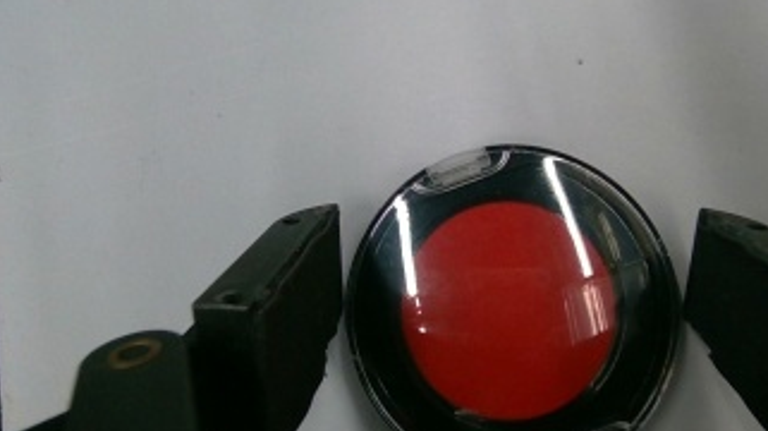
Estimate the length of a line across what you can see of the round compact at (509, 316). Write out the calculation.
Real size ~ 6.2 cm
Endpoints: (396, 430), (628, 198)
Size in the image = sqrt((628 - 396)**2 + (430 - 198)**2) = 328 px
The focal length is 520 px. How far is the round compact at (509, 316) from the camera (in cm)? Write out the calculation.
Distance from the camera = focal length * real size / size in the image = 520 * 6.2 / 328 = 9.8 cm
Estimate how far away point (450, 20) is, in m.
0.120
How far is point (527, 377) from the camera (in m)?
0.096
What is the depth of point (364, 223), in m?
0.111
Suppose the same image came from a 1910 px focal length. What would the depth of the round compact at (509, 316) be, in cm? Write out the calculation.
Distance from the camera = focal length * real size / size in the image = 1910 * 6.2 / 328 = 36.1 cm
